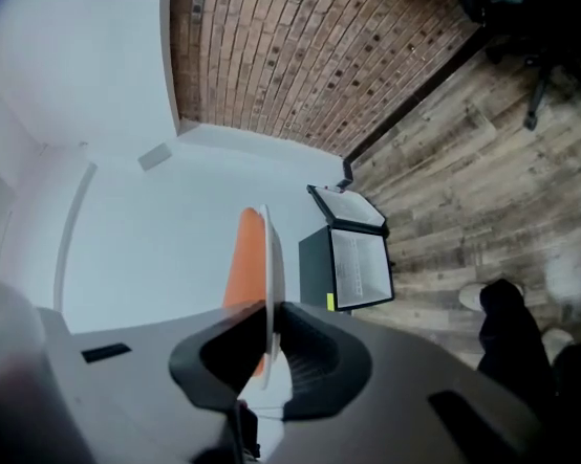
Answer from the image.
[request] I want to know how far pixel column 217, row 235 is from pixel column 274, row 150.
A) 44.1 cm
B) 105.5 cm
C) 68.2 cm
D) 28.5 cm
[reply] C) 68.2 cm
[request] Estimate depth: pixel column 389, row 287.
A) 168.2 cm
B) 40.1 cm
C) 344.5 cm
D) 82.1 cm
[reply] D) 82.1 cm
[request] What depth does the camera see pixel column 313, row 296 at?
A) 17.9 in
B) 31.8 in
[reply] B) 31.8 in
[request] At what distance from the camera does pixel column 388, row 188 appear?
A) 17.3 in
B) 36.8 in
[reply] B) 36.8 in
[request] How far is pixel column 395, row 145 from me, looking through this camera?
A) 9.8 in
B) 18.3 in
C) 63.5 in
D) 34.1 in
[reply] D) 34.1 in
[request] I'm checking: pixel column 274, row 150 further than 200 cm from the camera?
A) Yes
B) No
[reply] B) No
